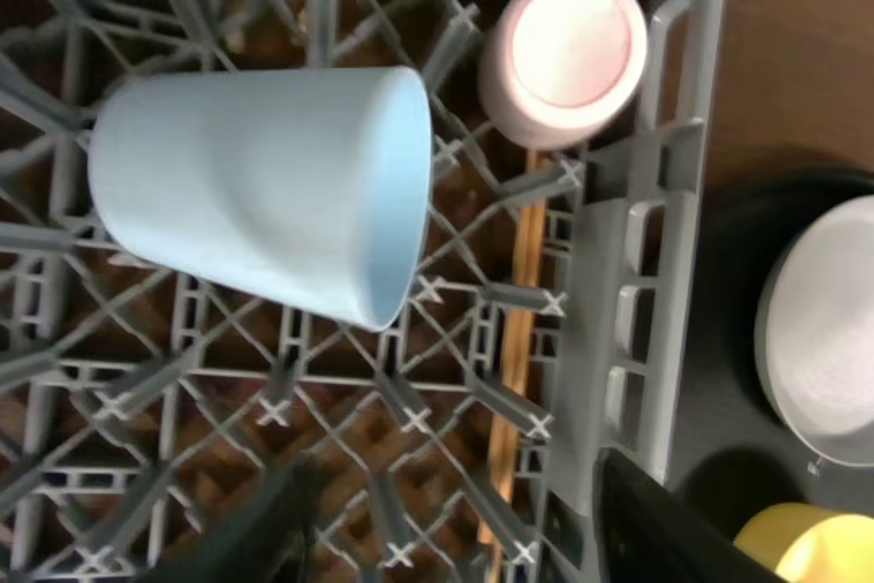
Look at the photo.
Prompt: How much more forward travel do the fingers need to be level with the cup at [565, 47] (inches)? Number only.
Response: 6

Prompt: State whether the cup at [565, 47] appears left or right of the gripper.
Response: right

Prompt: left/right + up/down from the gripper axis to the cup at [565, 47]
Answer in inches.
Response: 2 right and 3 up

